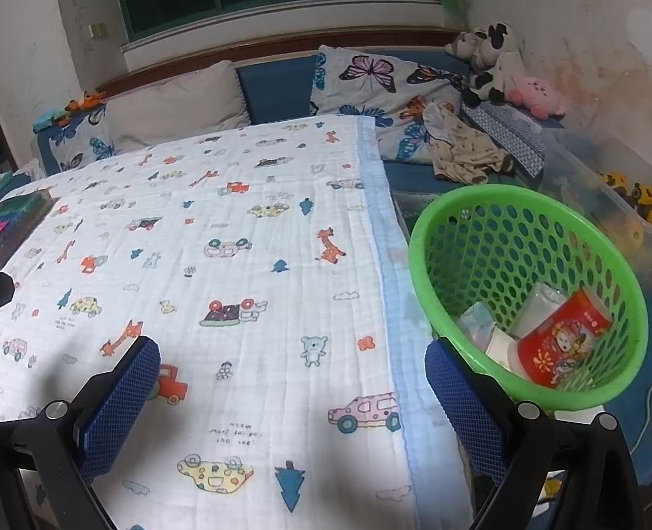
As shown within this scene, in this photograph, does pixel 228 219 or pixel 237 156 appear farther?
pixel 237 156

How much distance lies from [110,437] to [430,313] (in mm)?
214

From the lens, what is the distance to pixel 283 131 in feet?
1.909

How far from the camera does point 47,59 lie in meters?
1.014

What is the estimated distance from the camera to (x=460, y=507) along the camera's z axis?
0.142 m

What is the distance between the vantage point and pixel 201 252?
33.2 cm

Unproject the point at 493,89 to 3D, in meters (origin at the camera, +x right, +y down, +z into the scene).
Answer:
(0.641, -0.633, 0.989)

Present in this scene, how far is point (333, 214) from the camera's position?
1.174ft

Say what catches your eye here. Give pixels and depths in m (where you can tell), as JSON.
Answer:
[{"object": "clear toy bin", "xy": [633, 217]}, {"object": "green basket", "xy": [467, 222], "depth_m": 0.362}]

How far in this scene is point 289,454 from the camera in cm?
18.0

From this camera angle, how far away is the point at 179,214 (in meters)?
0.395

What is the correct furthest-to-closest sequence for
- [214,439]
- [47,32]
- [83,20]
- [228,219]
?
1. [83,20]
2. [47,32]
3. [228,219]
4. [214,439]

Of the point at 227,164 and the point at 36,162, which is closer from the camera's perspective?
the point at 227,164

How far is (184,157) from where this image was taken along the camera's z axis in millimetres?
541

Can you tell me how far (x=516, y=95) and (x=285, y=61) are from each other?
2.962 ft

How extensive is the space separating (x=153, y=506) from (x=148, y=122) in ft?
4.332

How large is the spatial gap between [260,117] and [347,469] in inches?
52.49

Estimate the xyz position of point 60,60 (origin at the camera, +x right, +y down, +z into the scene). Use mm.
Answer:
(-1363, -1061, 1046)
